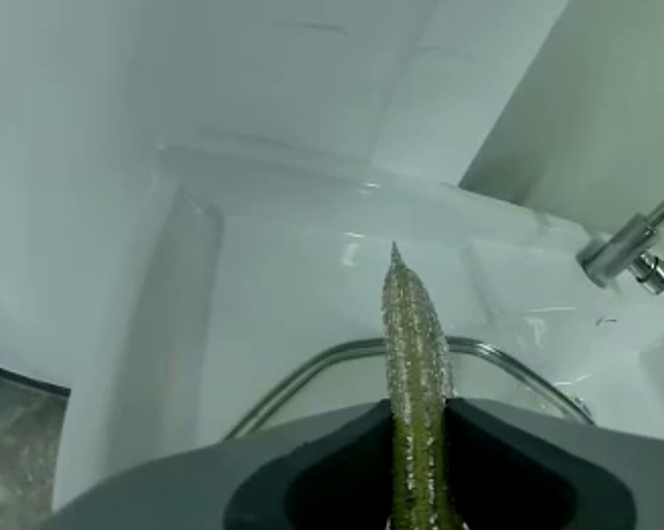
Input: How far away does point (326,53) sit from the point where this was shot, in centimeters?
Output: 19.2 cm.
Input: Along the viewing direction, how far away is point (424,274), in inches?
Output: 10.2 in.
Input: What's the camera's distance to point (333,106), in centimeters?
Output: 22.0 cm.
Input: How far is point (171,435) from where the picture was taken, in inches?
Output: 5.4 in.
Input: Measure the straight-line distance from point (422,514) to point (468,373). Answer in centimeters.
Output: 15.1 cm.
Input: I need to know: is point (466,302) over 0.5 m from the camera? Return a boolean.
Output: False
